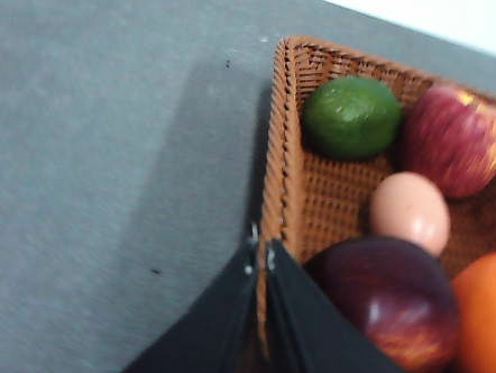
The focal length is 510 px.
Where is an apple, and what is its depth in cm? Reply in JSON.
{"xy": [457, 139], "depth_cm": 33.4}
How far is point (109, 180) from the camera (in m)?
0.30
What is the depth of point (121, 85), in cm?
38.5
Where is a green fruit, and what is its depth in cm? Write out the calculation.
Pixel: (352, 114)
Opposite edges: (351, 76), (351, 158)
Size in pixels = 158 - 76 = 82 px
Real size ≈ 5.7 cm
Depth = focal length · real size / size in pixels = 510 · 5.7 / 82 = 35.5 cm
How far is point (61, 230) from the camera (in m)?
0.26
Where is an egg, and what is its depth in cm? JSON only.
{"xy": [410, 209], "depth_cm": 28.5}
